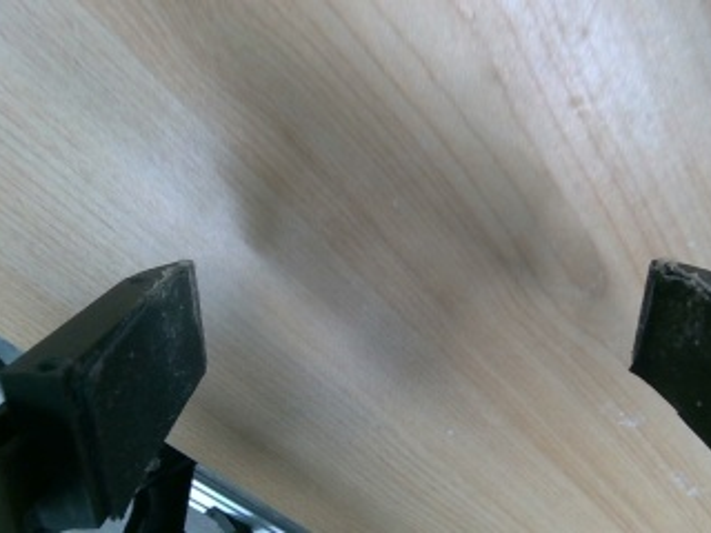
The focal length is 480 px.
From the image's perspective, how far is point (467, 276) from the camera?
118 millimetres

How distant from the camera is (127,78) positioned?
3.91 inches

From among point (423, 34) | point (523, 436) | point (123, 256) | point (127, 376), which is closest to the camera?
point (127, 376)

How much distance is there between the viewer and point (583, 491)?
0.152 m

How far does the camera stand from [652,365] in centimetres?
8.5

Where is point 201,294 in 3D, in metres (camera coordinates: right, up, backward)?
(-0.038, -0.007, -0.122)

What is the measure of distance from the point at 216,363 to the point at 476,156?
0.280 feet

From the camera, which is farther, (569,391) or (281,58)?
(569,391)

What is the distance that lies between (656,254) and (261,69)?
0.101 meters

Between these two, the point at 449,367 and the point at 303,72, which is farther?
the point at 449,367

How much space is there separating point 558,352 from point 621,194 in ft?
0.149

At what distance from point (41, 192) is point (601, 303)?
0.135m

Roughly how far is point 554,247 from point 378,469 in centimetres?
8.6

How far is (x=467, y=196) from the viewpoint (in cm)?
10.8

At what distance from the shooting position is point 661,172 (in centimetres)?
10.4

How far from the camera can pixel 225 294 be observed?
0.122 meters

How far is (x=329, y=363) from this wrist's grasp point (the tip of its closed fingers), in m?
0.037

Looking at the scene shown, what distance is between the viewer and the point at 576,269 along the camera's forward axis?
0.116 m

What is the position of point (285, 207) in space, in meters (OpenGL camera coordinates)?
(-0.016, 0.013, -0.111)

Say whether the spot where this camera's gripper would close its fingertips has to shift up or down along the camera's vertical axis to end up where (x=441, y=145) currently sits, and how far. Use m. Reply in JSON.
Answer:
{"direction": "up", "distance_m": 0.033}

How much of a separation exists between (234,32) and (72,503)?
8.2 cm

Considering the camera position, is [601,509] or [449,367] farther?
[601,509]

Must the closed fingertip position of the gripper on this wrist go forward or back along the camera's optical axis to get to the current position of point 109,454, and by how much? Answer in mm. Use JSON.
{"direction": "back", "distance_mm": 46}

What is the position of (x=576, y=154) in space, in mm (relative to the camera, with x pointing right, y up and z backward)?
(49, 25, -103)

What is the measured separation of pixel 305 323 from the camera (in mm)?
125

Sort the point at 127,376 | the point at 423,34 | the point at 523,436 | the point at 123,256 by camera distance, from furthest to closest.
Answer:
1. the point at 523,436
2. the point at 123,256
3. the point at 423,34
4. the point at 127,376

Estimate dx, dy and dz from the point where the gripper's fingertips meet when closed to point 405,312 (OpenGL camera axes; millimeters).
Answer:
(-5, -5, -12)
